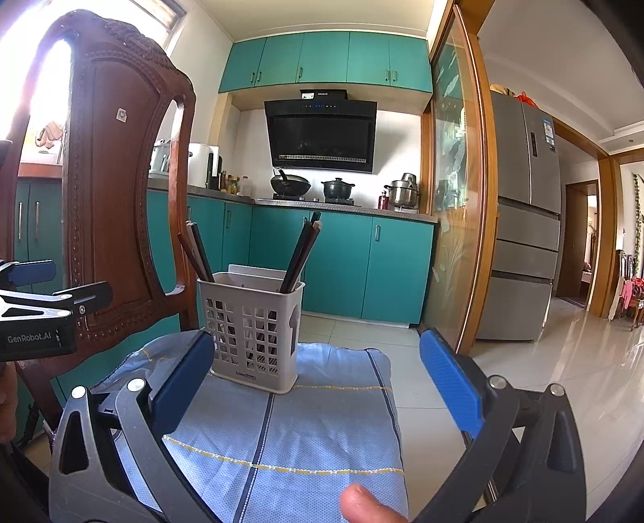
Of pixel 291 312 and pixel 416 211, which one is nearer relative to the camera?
pixel 291 312

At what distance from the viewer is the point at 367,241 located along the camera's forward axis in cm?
143.5

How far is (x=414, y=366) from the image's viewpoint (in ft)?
3.297

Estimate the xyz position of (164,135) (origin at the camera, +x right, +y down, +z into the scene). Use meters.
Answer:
(-0.909, -0.742, 1.112)

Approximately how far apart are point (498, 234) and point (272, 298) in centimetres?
145.4

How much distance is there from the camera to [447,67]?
98.7 cm

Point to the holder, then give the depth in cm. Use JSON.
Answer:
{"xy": [252, 326], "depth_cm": 26.8}

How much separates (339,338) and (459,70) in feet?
5.226

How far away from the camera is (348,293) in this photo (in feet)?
4.890

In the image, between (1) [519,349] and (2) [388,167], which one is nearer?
(1) [519,349]

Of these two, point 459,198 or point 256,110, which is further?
point 256,110

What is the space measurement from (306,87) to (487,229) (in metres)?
1.506

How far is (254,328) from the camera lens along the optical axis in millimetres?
267

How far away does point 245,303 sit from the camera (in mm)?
264

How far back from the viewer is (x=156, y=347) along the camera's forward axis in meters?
0.297

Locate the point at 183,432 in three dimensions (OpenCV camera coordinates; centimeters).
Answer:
(-13.4, 16.9, 17.3)

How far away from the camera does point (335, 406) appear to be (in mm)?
253

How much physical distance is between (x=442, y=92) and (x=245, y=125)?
5.104 feet

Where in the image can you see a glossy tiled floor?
(564, 362)
